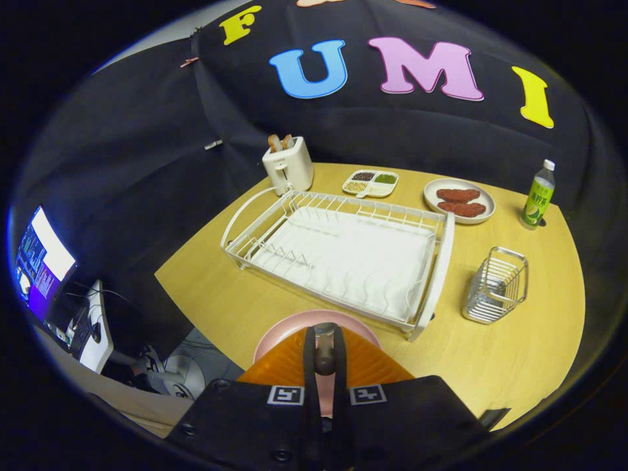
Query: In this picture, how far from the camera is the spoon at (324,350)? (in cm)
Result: The distance from the camera to the spoon at (324,350) is 10.3 cm.
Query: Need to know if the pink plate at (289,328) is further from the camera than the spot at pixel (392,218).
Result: no
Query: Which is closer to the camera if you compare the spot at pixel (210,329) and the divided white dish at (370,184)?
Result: Of the spot at pixel (210,329) and the divided white dish at (370,184), the camera is closer to the spot at pixel (210,329).
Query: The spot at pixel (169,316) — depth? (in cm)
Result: The distance between the lens and the spot at pixel (169,316) is 91.9 cm.
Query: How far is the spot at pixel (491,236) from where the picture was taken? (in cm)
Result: The range from the camera to the spot at pixel (491,236) is 35.6 cm.
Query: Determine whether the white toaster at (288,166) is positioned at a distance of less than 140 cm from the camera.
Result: yes
